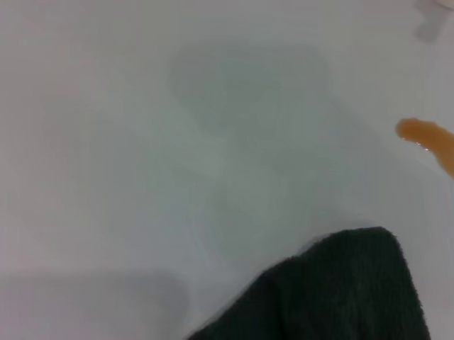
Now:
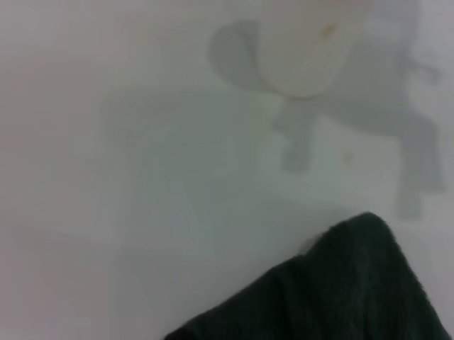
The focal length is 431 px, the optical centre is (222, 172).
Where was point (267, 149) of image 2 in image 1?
[405, 42]
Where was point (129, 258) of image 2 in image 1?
[284, 82]
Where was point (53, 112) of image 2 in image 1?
out of view
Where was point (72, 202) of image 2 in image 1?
[248, 31]
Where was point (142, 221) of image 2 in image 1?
[297, 61]
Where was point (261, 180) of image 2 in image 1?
[395, 62]
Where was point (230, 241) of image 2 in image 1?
[360, 95]
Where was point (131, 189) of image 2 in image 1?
[293, 37]
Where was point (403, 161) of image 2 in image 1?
out of view
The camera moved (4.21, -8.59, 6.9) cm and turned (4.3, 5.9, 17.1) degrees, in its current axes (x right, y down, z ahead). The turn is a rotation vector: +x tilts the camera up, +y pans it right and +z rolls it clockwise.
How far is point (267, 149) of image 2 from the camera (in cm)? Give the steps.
Match in image 1: (405, 42)
Lens distortion: small
With the camera's turn undone = (405, 42) rotated by (-4.3, -5.9, -17.1) degrees = (313, 41)
Disparity in y = 41 - 149 = -108 px
Pixels from centre = 41 - 172 = -131 px
Depth = (focal length × move down - pixels from centre × move ahead) / disparity = (431 × (-8.59) - (-131) × 6.9) / (-108) = (-3702.29 - (-903.9)) / (-108) = -2798.39 / (-108) = 25.9 cm
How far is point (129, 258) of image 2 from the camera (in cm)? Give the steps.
Match in image 1: (284, 82)
Lens distortion: small
With the camera's turn undone = (284, 82) rotated by (-4.3, -5.9, -17.1) degrees = (216, 108)
Disparity in y = 108 - 258 = -150 px
Pixels from centre = 108 - 172 = -64 px
Depth = (focal length × move down - pixels from centre × move ahead) / disparity = (431 × (-8.59) - (-64) × 6.9) / (-150) = (-3702.29 - (-441.6)) / (-150) = -3260.69 / (-150) = 21.7 cm
